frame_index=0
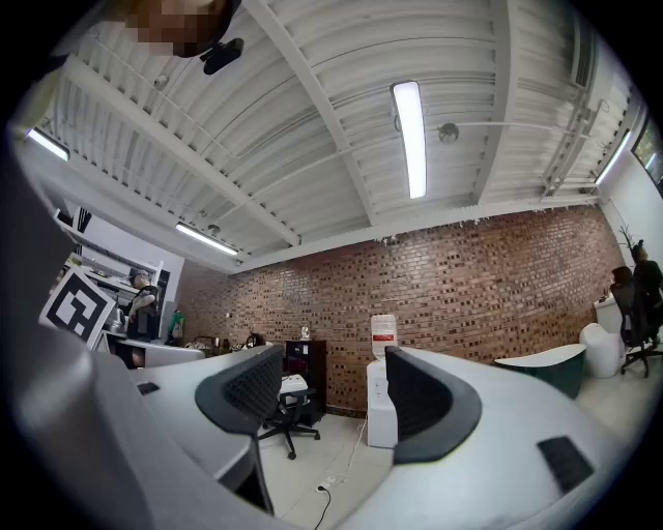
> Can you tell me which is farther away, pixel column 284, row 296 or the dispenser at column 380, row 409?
pixel column 284, row 296
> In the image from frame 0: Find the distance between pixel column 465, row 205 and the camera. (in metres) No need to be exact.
1.9
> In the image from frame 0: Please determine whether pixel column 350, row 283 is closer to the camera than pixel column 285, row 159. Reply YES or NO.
NO
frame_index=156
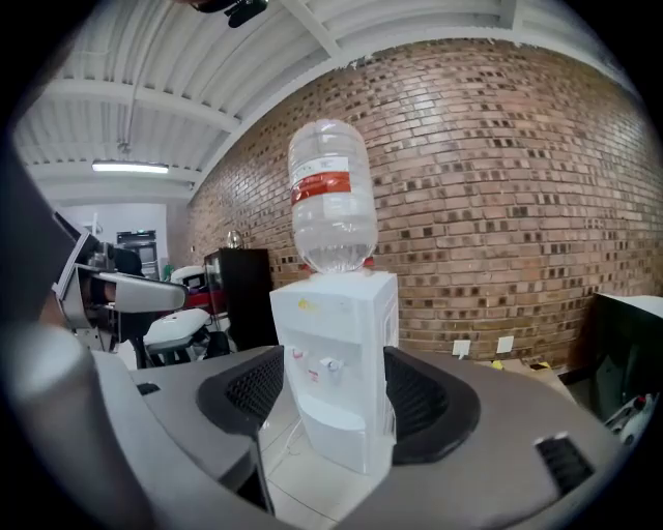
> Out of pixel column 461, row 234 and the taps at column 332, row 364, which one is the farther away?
pixel column 461, row 234
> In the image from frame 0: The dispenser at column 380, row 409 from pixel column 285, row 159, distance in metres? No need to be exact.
2.7
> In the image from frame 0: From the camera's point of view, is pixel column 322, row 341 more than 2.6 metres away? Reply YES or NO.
NO
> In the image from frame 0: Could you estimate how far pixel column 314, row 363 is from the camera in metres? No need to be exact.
1.7
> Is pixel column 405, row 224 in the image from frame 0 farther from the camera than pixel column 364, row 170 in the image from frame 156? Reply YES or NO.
YES
